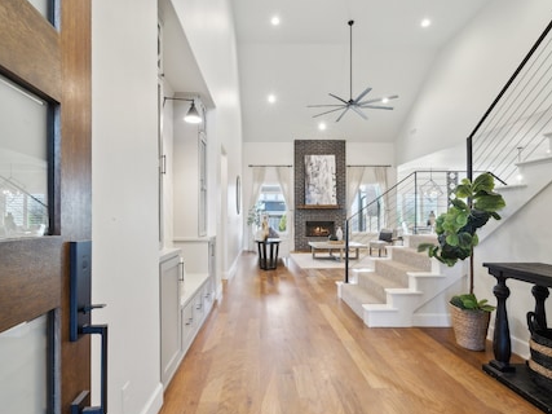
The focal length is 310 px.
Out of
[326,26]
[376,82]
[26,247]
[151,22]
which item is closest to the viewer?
[26,247]

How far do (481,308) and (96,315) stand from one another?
9.19 feet

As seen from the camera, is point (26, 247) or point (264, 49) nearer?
point (26, 247)

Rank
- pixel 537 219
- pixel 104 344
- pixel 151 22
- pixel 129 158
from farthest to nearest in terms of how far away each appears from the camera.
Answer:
pixel 537 219
pixel 151 22
pixel 129 158
pixel 104 344

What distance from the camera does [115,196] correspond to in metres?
1.30

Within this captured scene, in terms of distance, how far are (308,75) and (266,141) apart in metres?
2.32

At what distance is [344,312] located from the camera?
141 inches

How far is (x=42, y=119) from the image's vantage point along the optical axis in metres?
0.63

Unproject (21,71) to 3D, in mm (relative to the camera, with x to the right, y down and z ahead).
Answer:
(-439, -230, 541)

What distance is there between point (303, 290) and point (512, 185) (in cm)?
296

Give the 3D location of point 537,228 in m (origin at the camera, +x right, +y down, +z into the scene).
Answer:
(1.94, 0.17, 2.38)

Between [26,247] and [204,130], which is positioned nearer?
[26,247]

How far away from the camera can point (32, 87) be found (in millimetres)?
572

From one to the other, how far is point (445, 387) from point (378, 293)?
5.07 feet

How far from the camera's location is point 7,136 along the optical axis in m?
0.57

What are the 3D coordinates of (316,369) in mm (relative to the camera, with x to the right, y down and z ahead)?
(285, 1174, 2207)

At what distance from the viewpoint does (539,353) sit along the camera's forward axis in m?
1.87

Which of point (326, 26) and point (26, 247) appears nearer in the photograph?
point (26, 247)

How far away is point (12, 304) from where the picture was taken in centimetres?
49

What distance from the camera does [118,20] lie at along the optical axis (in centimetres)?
138

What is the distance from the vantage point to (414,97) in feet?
29.1

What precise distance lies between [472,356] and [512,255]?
87 centimetres

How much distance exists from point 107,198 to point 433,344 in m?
2.75
